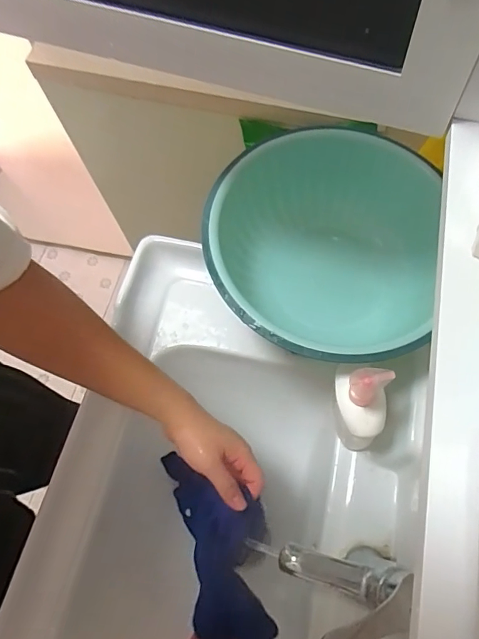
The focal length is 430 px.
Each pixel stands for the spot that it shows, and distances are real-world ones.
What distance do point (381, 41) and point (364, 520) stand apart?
544 mm

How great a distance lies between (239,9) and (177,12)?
0.062m

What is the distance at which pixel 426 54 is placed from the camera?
302 mm

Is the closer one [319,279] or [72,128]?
[319,279]

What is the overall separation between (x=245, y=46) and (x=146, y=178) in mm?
660

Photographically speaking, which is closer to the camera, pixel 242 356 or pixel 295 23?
pixel 295 23

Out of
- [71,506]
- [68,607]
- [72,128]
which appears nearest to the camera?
[68,607]

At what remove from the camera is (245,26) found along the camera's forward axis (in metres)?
0.341

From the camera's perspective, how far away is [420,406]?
1.787 feet

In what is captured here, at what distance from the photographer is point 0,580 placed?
71.8 centimetres

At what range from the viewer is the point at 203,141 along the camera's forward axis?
86.3cm

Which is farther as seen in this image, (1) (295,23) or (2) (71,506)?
(2) (71,506)

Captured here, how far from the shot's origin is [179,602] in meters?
0.595

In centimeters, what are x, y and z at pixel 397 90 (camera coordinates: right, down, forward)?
(13.3, -18.7, 33.1)

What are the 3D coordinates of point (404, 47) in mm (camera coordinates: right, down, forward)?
(129, -208, 310)

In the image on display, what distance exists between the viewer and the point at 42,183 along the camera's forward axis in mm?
1914

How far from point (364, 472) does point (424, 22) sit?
0.516 m

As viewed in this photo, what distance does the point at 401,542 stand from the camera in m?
0.531

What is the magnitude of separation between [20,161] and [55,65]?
1.199 m

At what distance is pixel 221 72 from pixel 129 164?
61.6 centimetres

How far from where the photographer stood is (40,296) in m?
0.440

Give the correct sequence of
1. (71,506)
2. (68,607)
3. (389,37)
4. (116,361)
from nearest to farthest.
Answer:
(389,37), (116,361), (68,607), (71,506)

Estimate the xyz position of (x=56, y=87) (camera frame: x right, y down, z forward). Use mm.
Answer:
(-321, -431, 856)
